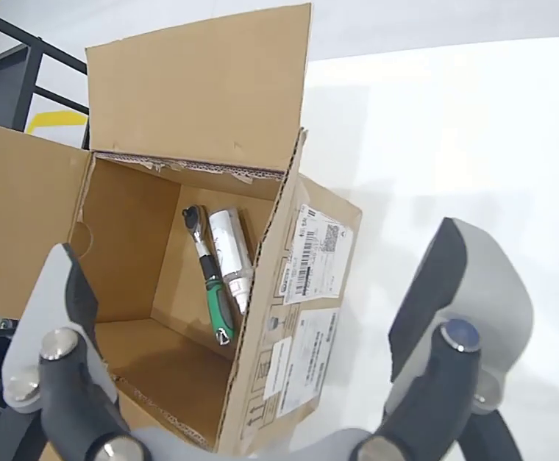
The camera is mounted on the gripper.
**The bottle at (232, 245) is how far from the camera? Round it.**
~45 cm.

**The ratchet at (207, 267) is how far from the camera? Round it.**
~46 cm.

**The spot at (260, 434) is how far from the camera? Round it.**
~31 cm.

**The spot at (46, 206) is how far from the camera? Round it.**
~42 cm.

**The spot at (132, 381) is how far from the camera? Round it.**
~35 cm.

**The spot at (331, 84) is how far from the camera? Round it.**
~44 cm.

